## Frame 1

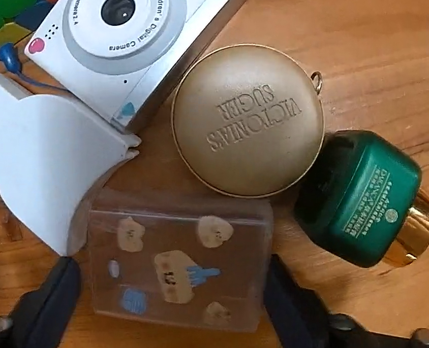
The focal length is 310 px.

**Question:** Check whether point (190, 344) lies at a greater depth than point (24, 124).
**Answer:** Yes

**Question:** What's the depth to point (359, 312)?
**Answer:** It's roughly 119mm from the lens.

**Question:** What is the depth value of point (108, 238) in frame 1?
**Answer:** I'd say 93mm.

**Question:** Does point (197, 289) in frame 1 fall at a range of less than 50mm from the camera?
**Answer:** No

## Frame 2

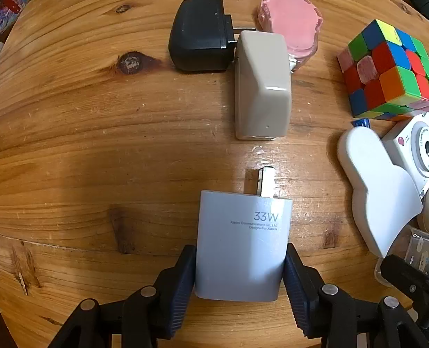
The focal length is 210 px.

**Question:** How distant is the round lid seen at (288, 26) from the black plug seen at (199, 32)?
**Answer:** It's about 57mm.

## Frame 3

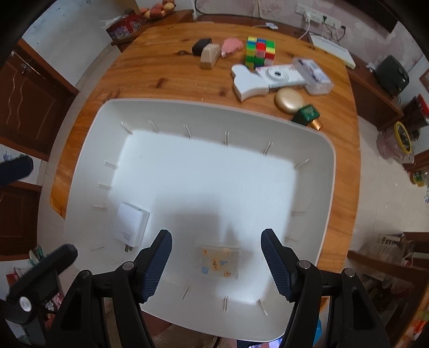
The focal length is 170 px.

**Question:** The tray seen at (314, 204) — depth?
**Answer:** Looks like 165mm.

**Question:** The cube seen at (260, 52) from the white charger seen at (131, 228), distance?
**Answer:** I get 351mm.

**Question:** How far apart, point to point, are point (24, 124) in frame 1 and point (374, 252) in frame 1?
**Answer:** ~121mm

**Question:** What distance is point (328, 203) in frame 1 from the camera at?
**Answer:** Maybe 85mm.

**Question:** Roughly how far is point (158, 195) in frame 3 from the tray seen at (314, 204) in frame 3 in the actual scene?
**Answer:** Best guess: 207mm.

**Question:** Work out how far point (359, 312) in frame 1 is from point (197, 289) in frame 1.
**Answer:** Around 80mm, point to point.

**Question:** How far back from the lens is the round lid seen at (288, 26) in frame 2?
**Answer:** The round lid seen at (288, 26) in frame 2 sits about 105mm away.

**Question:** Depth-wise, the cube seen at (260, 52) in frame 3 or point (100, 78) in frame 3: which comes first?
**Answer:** the cube seen at (260, 52) in frame 3

